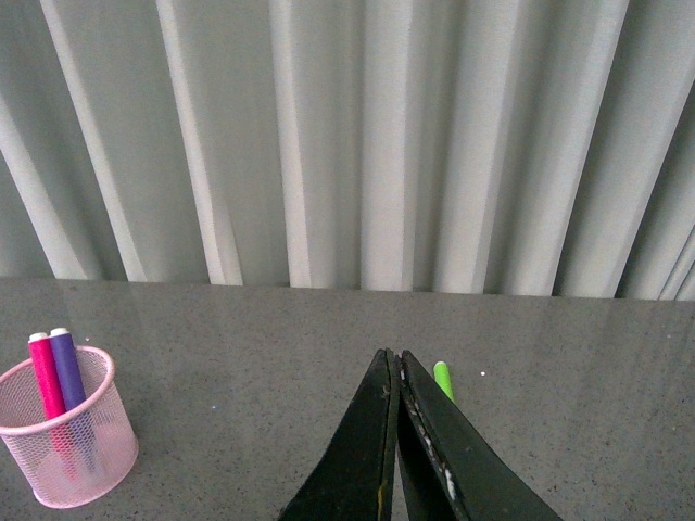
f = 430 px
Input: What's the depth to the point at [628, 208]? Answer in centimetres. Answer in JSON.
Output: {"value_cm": 54.2}
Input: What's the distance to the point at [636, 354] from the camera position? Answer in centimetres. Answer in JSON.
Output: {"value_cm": 51.0}
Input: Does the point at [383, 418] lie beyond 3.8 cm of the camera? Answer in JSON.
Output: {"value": true}
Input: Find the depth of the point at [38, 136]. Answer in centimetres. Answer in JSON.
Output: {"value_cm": 56.6}
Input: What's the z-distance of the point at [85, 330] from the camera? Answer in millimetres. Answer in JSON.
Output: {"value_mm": 560}
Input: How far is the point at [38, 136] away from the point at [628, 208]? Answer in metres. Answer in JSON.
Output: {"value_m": 0.770}
